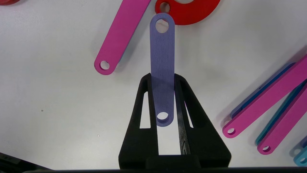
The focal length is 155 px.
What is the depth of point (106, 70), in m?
0.15
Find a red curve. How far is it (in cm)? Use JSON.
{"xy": [189, 14], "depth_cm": 13.8}
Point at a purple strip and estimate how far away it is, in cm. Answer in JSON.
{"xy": [162, 55], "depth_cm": 11.6}
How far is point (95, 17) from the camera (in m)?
0.14
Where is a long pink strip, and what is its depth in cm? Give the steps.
Location: (119, 36)
Opposite edges: (109, 28), (130, 39)
Size in the image = √((130 − 109)² + (39 − 28)²) = 24 px
Real size ≈ 2.1 cm
Distance from the camera = focal length × real size ÷ size in the image = 155 × 2.1 ÷ 24 = 13.6 cm
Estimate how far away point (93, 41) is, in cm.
15.1
